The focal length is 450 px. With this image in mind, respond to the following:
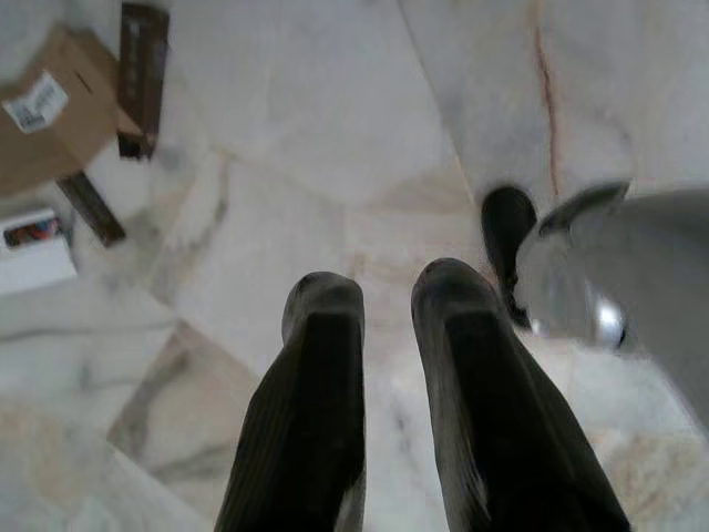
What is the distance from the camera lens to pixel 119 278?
763mm

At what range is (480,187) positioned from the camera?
60.8 centimetres

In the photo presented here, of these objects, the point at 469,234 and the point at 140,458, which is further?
the point at 140,458

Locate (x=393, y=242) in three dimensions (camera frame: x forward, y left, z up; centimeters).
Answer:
(64.5, -4.8, 3.3)

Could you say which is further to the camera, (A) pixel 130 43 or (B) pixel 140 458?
(B) pixel 140 458

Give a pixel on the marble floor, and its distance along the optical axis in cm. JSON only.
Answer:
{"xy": [277, 134], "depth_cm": 64.0}

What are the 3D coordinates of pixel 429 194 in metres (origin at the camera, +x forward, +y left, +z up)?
(0.621, -0.095, 0.097)

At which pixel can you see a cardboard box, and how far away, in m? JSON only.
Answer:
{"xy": [50, 122], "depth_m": 0.684}

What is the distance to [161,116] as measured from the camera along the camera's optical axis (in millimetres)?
666

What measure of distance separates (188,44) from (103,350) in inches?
21.58

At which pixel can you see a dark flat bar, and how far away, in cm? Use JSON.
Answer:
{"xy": [143, 50], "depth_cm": 61.2}

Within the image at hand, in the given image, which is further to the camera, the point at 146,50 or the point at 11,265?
the point at 11,265

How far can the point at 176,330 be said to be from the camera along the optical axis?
0.764m

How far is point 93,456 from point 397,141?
2.740 feet

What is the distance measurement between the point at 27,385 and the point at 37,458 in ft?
0.541

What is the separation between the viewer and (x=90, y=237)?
0.751 metres

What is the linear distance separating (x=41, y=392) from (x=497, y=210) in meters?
0.906

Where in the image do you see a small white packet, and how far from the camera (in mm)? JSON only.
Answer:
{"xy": [34, 244], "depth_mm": 720}

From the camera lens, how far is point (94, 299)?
2.589 feet

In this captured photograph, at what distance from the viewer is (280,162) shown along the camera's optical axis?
64.9 centimetres

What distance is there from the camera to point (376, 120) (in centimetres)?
61.2
